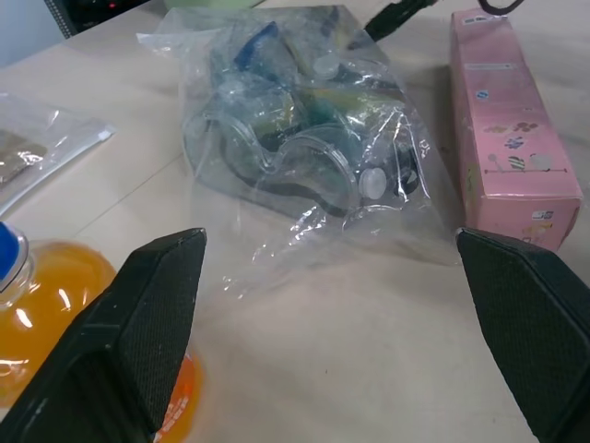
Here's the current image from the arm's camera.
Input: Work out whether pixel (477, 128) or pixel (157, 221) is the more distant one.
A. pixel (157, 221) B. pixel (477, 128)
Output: A.
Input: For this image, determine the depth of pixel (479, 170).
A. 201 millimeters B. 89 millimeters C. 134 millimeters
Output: A.
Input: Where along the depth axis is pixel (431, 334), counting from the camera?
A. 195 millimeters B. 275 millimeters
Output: A.
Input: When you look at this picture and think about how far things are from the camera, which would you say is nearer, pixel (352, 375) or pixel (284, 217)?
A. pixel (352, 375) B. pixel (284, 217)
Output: A.
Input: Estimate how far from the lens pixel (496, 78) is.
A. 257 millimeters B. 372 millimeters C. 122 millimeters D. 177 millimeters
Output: A.
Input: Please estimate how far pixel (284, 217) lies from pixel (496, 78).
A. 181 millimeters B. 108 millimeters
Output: A.
